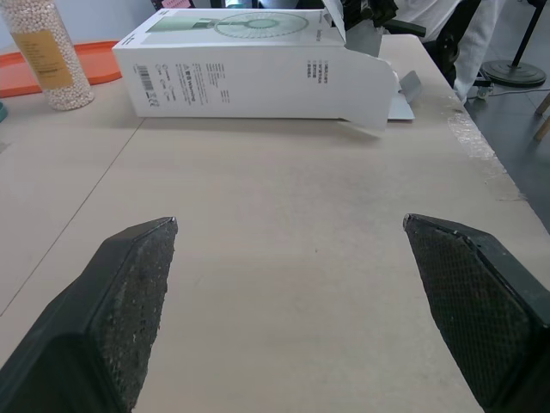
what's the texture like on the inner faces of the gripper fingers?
they're dark with a fine, bumpy grid-like texture.

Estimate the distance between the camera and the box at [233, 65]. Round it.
15 inches.

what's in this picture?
a pale tabletop seen between two dark gripper fingers, with an open white box, a clear container of small pale beads and an orange tray-like thing toward the back.

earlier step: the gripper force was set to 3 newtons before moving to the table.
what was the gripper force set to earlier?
it was set to 3 newtons.

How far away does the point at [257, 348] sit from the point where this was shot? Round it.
8 inches.

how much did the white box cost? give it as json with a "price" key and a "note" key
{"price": null, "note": "can't tell the price from the photo"}

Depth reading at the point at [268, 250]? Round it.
10 inches.

